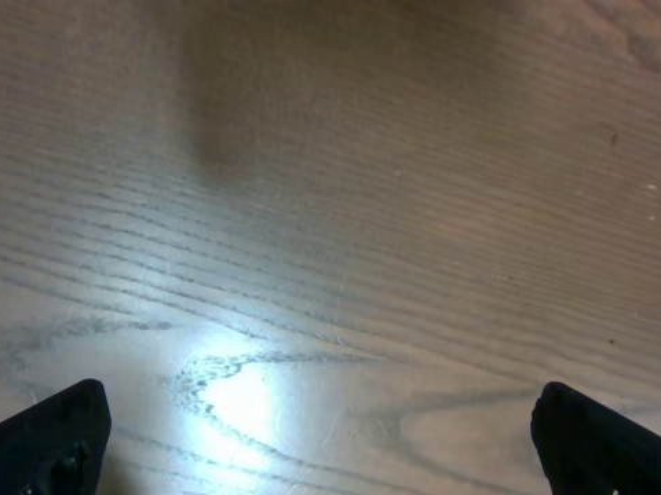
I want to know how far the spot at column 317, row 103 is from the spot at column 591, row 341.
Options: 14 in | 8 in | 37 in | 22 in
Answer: 8 in
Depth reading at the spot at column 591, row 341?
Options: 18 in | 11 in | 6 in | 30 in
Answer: 11 in
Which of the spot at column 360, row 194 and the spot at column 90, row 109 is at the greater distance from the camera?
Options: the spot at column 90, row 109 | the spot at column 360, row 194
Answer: the spot at column 360, row 194
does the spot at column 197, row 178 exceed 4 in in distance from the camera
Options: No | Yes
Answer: Yes
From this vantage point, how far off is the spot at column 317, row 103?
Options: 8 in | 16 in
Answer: 8 in
